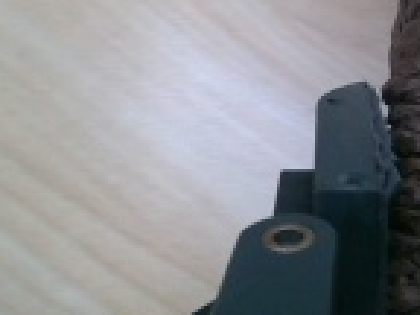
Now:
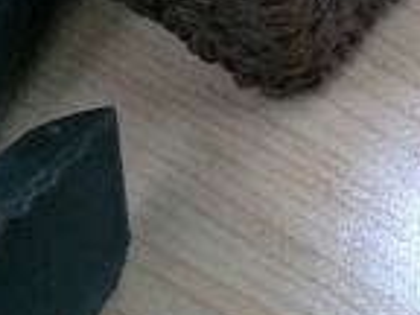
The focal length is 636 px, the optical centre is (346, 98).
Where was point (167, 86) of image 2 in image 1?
out of view
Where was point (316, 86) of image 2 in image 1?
out of view
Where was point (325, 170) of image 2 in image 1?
out of view
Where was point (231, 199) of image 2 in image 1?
out of view
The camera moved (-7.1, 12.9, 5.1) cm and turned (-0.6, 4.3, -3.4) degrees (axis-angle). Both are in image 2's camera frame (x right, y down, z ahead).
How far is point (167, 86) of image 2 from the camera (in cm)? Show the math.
Same point in image 1: out of view, so can't triangulate
Depth by eye ~ 11.3 cm
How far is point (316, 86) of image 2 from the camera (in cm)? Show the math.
Same point in image 1: out of view, so can't triangulate
Depth by eye ~ 11.2 cm
